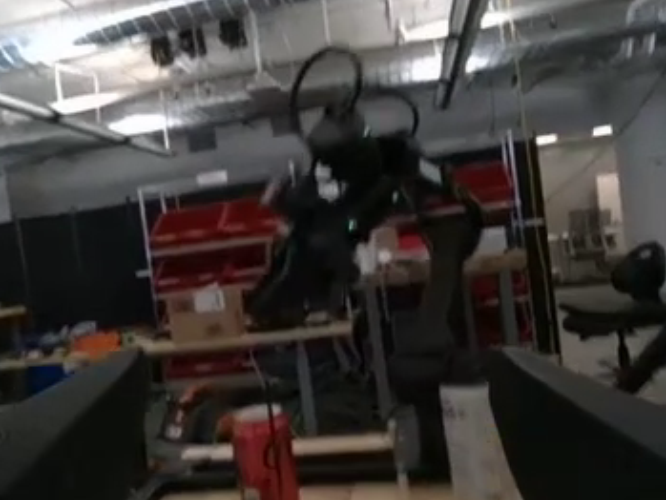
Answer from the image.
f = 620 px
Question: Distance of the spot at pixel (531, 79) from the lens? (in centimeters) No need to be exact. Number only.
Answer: 485

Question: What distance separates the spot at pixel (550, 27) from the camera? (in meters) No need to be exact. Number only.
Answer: 4.63

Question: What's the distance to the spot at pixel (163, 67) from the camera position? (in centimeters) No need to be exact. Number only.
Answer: 441

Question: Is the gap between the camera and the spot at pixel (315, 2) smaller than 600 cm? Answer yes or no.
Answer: Yes.

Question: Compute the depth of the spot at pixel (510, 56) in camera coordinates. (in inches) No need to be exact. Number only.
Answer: 191

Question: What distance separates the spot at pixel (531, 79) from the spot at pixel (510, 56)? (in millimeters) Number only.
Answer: 235

